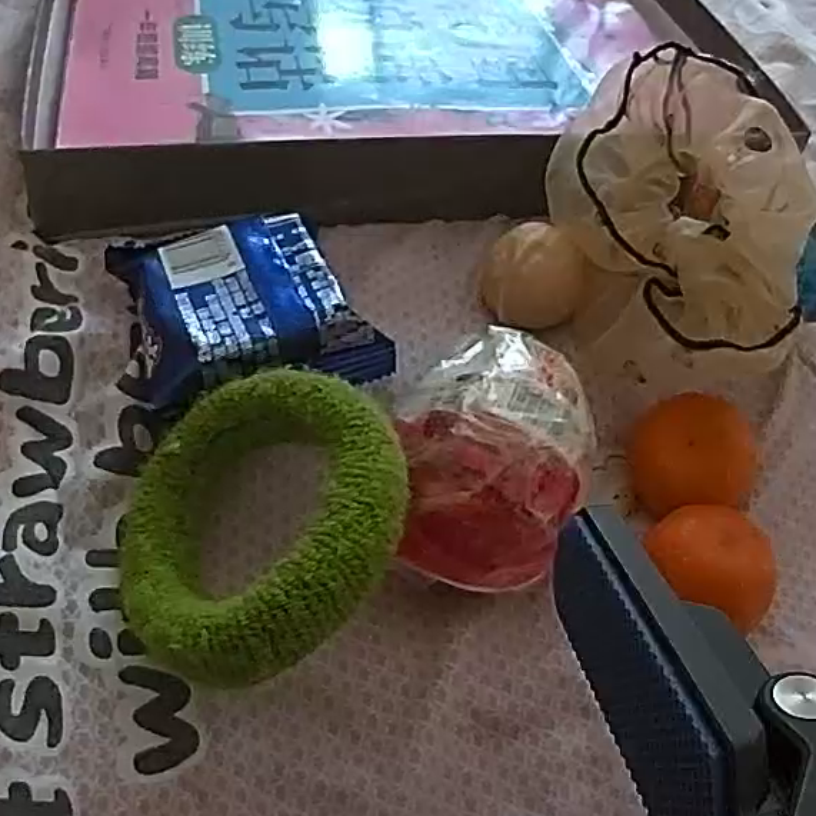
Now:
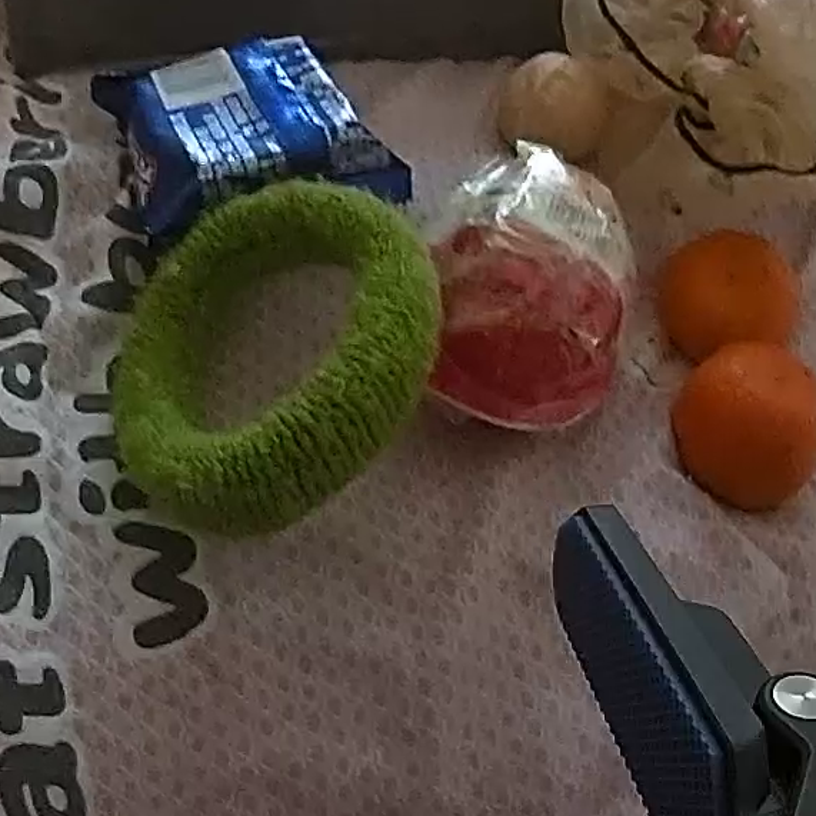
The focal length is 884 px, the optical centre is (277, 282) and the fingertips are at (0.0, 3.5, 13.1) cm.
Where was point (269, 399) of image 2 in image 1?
[251, 572]
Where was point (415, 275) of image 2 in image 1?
[382, 466]
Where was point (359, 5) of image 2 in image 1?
[356, 171]
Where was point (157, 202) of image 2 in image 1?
[162, 379]
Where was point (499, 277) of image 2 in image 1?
[461, 463]
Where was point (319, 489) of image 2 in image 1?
[292, 654]
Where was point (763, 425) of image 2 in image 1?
[708, 585]
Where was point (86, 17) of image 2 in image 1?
[101, 184]
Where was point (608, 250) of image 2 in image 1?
[564, 434]
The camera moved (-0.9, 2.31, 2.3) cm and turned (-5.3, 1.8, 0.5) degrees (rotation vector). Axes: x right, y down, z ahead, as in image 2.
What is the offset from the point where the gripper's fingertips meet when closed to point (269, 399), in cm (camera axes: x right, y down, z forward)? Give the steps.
Match in image 1: (251, 572)
Lens distortion: too large to triangulate
Estimated depth ~ 19.9 cm
Right of the camera = (x - centre x) * depth / focal length = (269 - 277) * 19.9 / 884 = -0.2 cm
Down from the camera = (y - centre y) * depth / focal length = (399 - 282) * 19.9 / 884 = 2.6 cm
Offset = (right, down, depth) - fingertips = (-0.2, 2.6, 19.9) - (0.0, 3.5, 13.1) = (-0.2, -0.9, 6.8) cm
Between the fingers? no
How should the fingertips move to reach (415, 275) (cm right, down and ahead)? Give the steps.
Match in image 1: (382, 466)
Lens distortion: small
Corrected for the turn = (382, 466) rotated by (5.3, -1.8, -0.5) degrees = (354, 381)
Disparity in y = 381 - 275 = 106 px
Pixels from centre = 381 - 282 = 99 px
Depth = (focal length * move down - pixels from centre * move ahead) / disparity = (884 * 2.31 - 99 * 2.3) / 106 = (2042.04 - 227.7) / 106 = 1814.34 / 106 = 17.1 cm
Right of the camera = (x - centre x) * depth / focal length = (415 - 277) * 17.1 / 884 = 2.7 cm
Down from the camera = (y - centre y) * depth / focal length = (275 - 282) * 17.1 / 884 = -0.1 cm
Offset = (right, down, depth) - fingertips = (2.7, -0.1, 17.1) - (0.0, 3.5, 13.1) = (2.7, -3.6, 4.0) cm
Between the fingers? no
